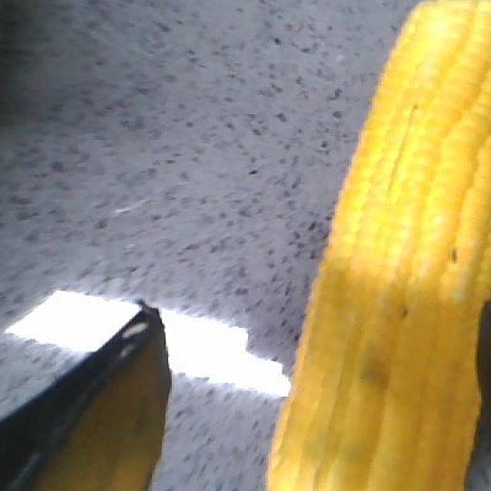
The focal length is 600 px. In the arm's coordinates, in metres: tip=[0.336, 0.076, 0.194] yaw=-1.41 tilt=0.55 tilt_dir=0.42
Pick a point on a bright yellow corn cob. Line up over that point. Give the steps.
Bright yellow corn cob: pixel (379, 414)
Spot straight below the gripper: (345, 331)
Offset right in the picture ≈ 0.007 m
Offset up in the picture ≈ -0.019 m
Picture right, in the arm's axes = (cos(yaw), sin(yaw)) = (cos(-1.41), sin(-1.41)) = (0.160, -0.987)
Picture up, in the arm's axes = (-sin(yaw), cos(yaw)) = (0.987, 0.160)
Move = offset right × picture right + offset up × picture up = 0.007 × (0.160, -0.987) + (-0.019) × (0.987, 0.160) = (-0.018, -0.010) m
Goal = tip + move = (0.336, 0.076) + (-0.018, -0.010) = (0.318, 0.066) m
Distance to move = √((-0.018)² + (-0.010)²) = 0.021 m
Lined up before the move (within 0.02 m)? 0.021 ≥ 0.02, so no
